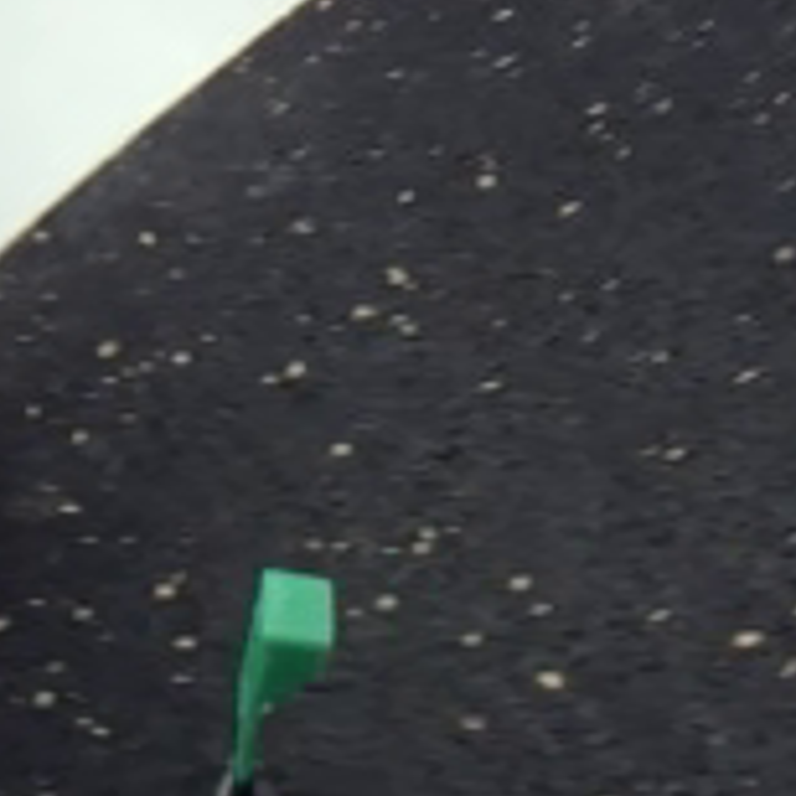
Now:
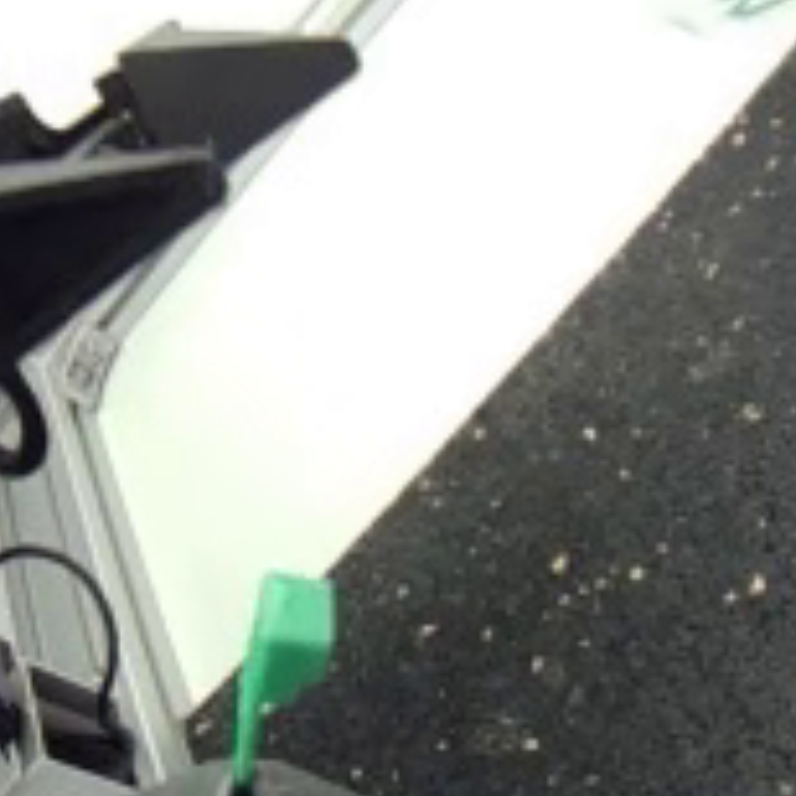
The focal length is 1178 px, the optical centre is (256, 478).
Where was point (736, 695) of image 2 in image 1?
[269, 463]
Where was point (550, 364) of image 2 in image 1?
[116, 178]
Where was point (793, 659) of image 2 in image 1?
[325, 433]
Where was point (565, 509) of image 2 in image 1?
[117, 302]
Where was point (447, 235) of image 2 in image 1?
[31, 67]
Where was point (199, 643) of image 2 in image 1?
out of view
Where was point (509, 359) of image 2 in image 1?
[76, 176]
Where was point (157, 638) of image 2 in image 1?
out of view
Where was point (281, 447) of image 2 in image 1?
out of view
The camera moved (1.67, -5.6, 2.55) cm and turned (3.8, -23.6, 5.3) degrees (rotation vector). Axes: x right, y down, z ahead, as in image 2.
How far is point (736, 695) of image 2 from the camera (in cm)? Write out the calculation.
Same point in image 1: (269, 463)
Lens distortion: too large to triangulate
Estimated depth: about 34.6 cm
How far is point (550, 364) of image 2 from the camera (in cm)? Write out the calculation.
Same point in image 1: (116, 178)
Lens distortion: too large to triangulate
Estimated depth: about 47.2 cm
